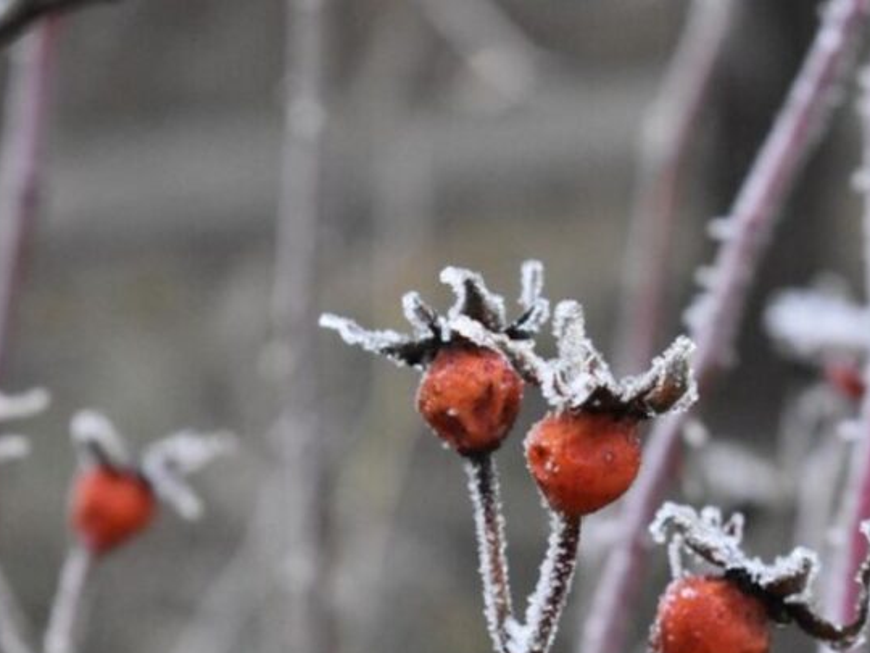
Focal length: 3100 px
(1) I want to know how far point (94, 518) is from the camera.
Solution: Approximately 451 mm.
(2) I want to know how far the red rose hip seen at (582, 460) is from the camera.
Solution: Approximately 326 mm.
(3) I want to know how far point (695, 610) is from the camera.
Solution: Approximately 336 mm.
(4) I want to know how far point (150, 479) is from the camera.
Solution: Approximately 454 mm.
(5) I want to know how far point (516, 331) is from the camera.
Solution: Approximately 337 mm.
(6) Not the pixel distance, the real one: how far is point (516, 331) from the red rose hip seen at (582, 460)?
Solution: Approximately 20 mm.
